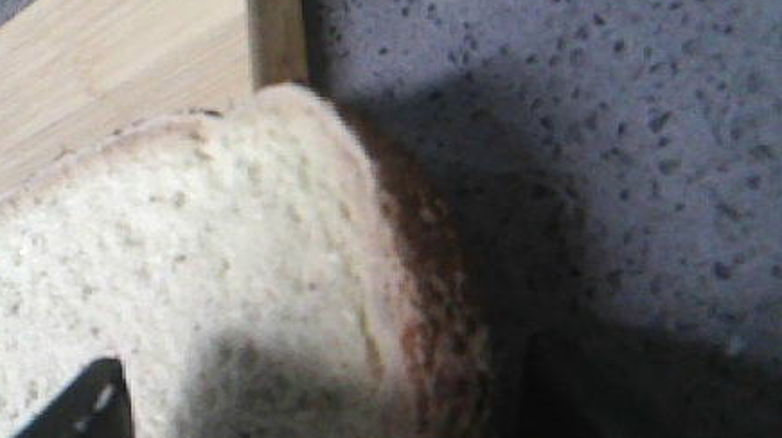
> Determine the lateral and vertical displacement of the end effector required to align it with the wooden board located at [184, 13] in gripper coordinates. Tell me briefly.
Shift 0.031 m left and 0.037 m up.
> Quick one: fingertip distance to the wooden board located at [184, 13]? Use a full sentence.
Distance from the claw tips to the wooden board located at [184, 13] is estimated at 0.099 m.
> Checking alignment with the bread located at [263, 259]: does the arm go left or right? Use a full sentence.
The bread located at [263, 259] is positioned to the gripper's left.
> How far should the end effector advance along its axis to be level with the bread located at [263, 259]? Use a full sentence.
In the pointing direction, the distance still to close between the jaws and the bread located at [263, 259] is 0.017 m.
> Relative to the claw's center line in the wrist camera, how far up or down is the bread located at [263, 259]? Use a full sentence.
Viewed through the wrist-mounted camera, the bread located at [263, 259] is displaced vertically from the gripper's boresight by 0.014 m up.
